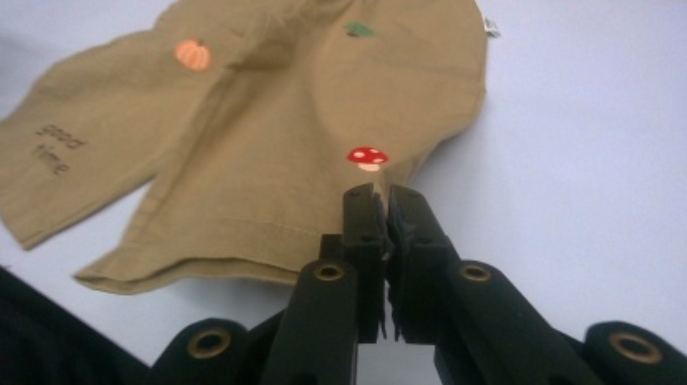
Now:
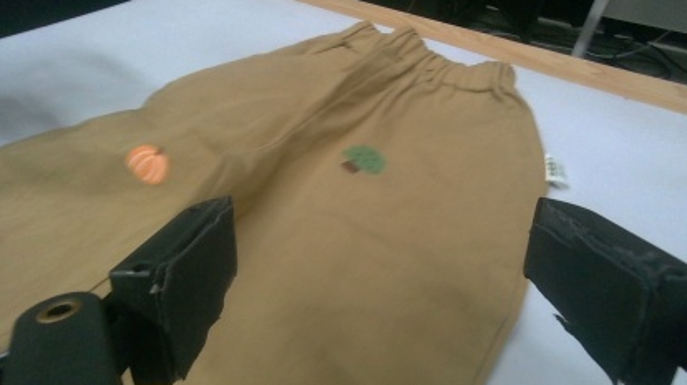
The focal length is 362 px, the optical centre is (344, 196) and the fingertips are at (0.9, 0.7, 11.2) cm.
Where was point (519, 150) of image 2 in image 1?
[465, 14]
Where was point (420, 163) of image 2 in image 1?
[400, 28]
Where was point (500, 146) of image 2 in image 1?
[451, 12]
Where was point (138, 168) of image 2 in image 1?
[186, 58]
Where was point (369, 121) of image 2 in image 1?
[353, 6]
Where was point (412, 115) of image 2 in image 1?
out of view
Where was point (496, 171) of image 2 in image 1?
[452, 28]
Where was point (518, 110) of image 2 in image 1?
out of view
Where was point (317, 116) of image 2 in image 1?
[315, 2]
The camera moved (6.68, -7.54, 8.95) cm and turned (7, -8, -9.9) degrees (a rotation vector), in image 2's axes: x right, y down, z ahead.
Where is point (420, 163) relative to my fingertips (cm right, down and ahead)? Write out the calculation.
Same point in image 1: (400, 28)
Lens distortion: small
Without the rotation = (400, 28) rotated by (-7, 8, 9.9) degrees = (474, 90)
Parallax in y = 90 - 163 = -73 px
Pixels from centre = 90 - 196 = -106 px
Depth = (focal length × move down - pixels from centre × move ahead) / parallax = (362 × (-7.54) - (-106) × 8.95) / (-73) = (-2729.48 - (-948.7)) / (-73) = -1780.78 / (-73) = 24.4 cm
Right of the camera = (x - centre x) × depth / focal length = (420 - 344) × 24.4 / 362 = 5.1 cm
Down from the camera = (y - centre y) × depth / focal length = (163 - 196) × 24.4 / 362 = -2.2 cm
Offset = (right, down, depth) - fingertips = (5.1, -2.2, 24.4) - (0.9, 0.7, 11.2) = (4.2, -2.9, 13.2) cm
Between the fingers? no
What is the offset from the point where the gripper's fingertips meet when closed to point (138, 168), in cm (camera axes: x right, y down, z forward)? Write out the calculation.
Same point in image 1: (186, 58)
Lens distortion: small
Without the rotation = (186, 58) rotated by (-7, 8, 9.9) degrees = (268, 93)
Parallax in x = 268 - 138 = 130 px
Pixels from centre = 268 - 344 = -76 px
Depth = (focal length × move right - pixels from centre × move ahead) / parallax = (362 × 6.68 - (-76) × 8.95) / 130 = (2418.16 - (-680.2)) / 130 = 3098.36 / 130 = 23.8 cm
Right of the camera ≈ -13.7 cm
Down from the camera ≈ -1.9 cm
Offset = (right, down, depth) - fingertips = (-13.7, -1.9, 23.8) - (0.9, 0.7, 11.2) = (-14.6, -2.6, 12.6) cm
Between the fingers? no
